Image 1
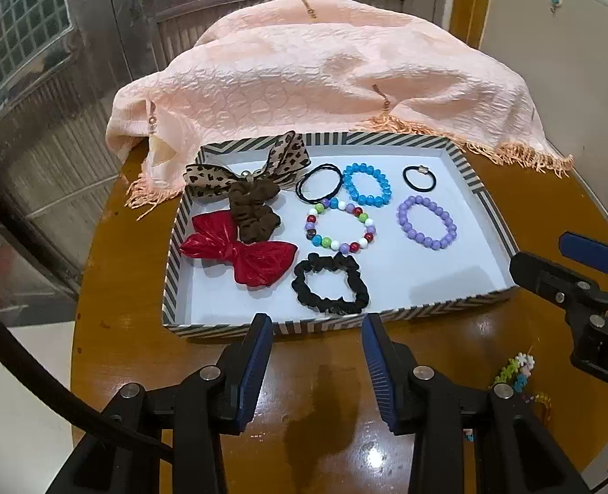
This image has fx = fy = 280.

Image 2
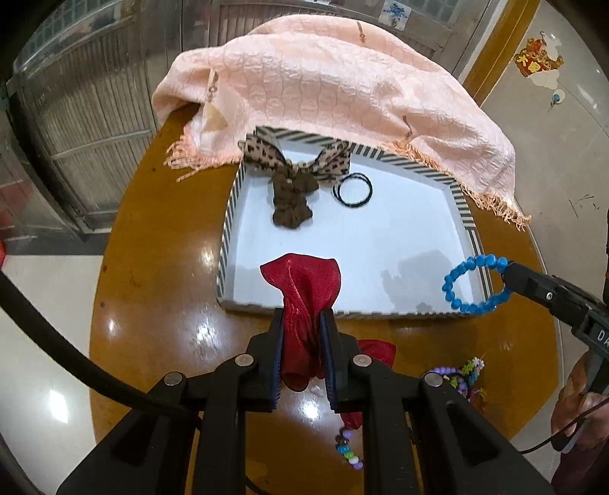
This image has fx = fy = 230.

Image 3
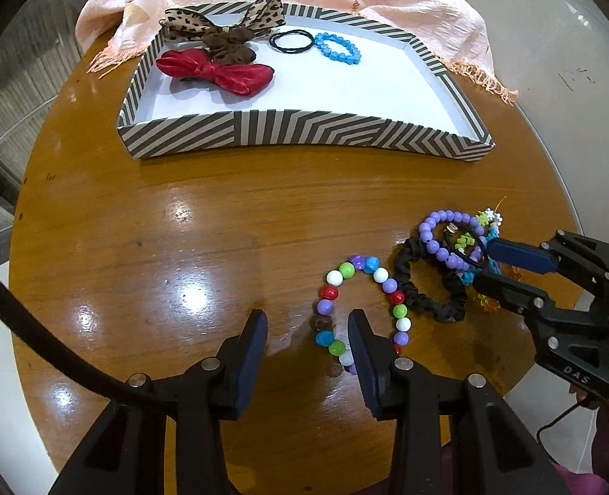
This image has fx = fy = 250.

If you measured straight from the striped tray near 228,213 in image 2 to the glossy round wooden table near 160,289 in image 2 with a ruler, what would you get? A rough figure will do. 103 mm.
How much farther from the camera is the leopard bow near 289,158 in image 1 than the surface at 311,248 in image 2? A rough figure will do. 56 mm.
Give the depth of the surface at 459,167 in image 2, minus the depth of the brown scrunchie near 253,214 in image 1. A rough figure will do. 112 mm.
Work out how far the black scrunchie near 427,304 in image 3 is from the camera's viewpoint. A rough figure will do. 146 mm.
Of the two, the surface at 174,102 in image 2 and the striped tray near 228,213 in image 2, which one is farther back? The surface at 174,102 in image 2.
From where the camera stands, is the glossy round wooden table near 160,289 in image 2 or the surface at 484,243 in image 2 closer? The glossy round wooden table near 160,289 in image 2.
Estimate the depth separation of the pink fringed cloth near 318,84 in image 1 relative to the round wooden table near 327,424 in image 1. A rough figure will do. 156 mm.
